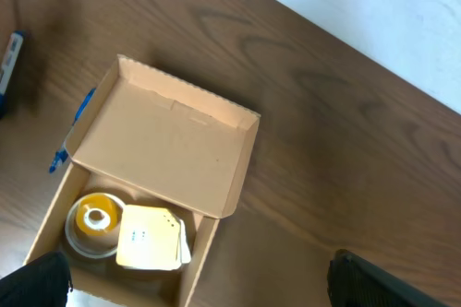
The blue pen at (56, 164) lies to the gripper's left.
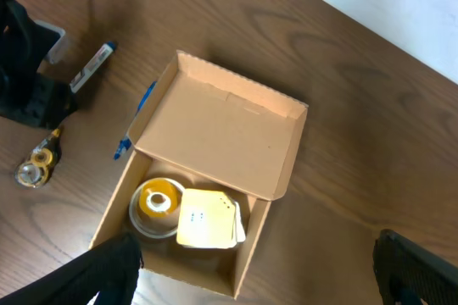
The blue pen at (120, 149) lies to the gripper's left.
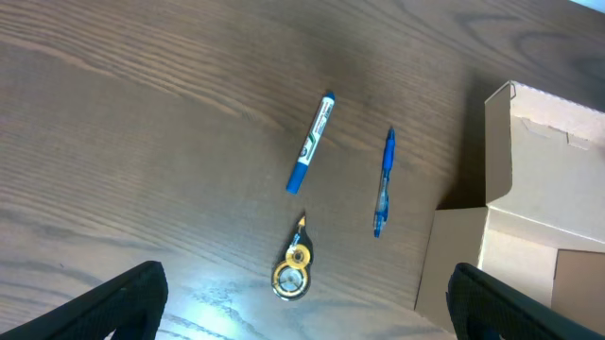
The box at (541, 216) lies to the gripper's right.
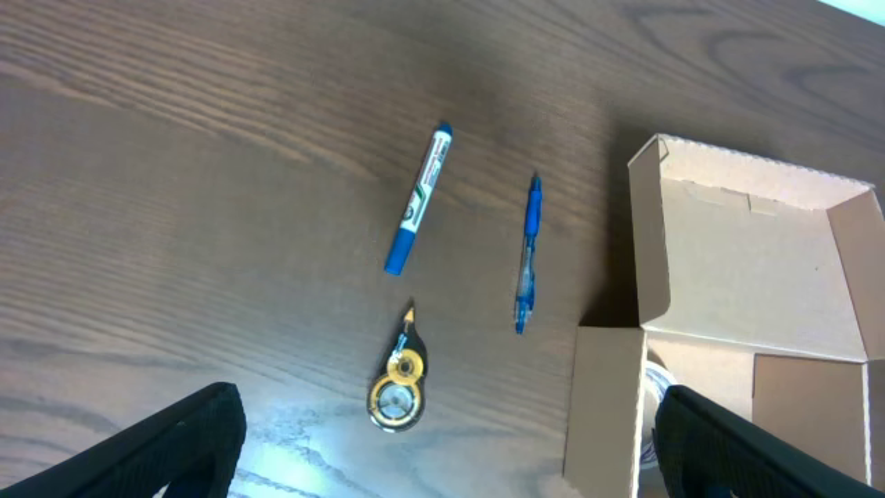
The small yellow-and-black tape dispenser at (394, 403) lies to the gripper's left.
